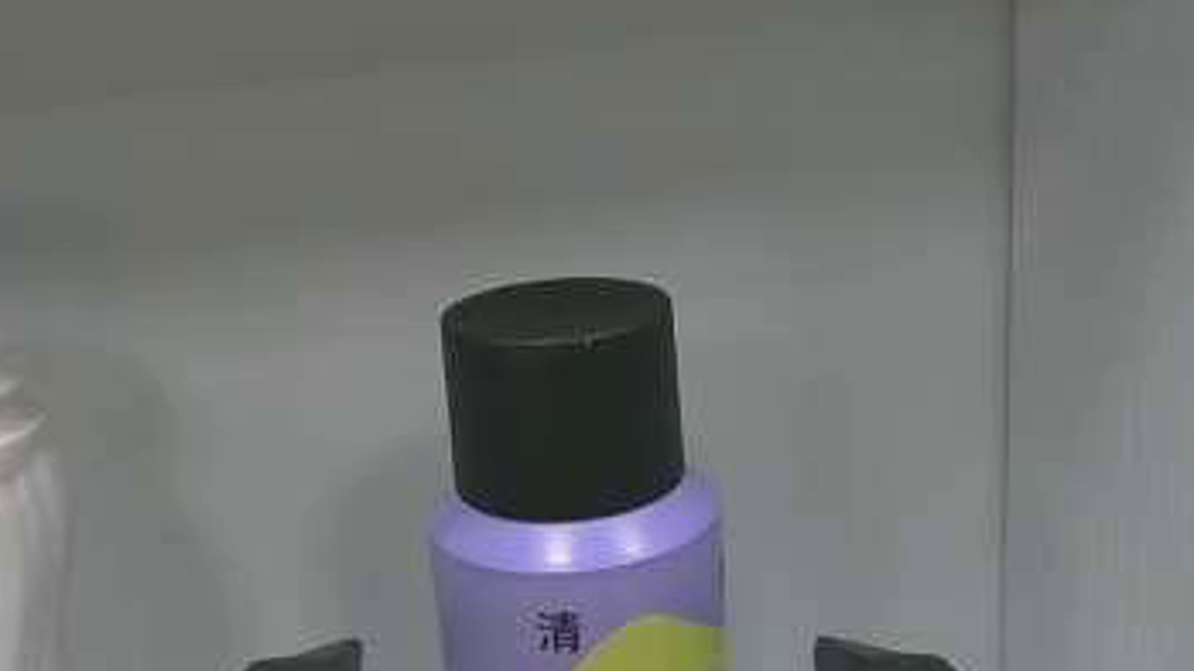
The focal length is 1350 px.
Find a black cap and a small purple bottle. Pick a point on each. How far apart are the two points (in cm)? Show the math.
Black cap: pixel (566, 422), depth ≈ 18.4 cm
Small purple bottle: pixel (573, 539), depth ≈ 18.5 cm
Difference in the image plane ≈ 1.6 cm
Depth difference = 18.5 - 18.4 = 0.1 cm
Total distance = sqrt(difference in the image plane^2 + depth difference^2) = sqrt(1.6^2 + 0.1^2) = 1.6 cm
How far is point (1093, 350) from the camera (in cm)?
23.1
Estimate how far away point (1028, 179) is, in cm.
25.0
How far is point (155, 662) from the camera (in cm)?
26.2
